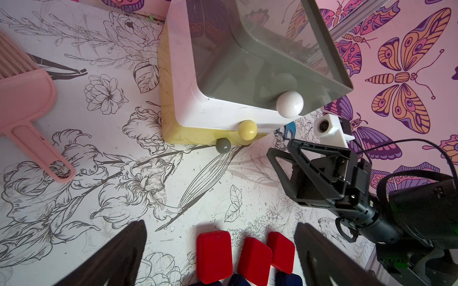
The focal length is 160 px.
[request] Using column numbers that increase to the right, is the column of the white knob the smaller number compared with the pink dustpan?
[reply] no
[request] If the arm was aimed at the white knob but stopped at the pink dustpan, on which side of its target did it miss, right or left?
[reply] left
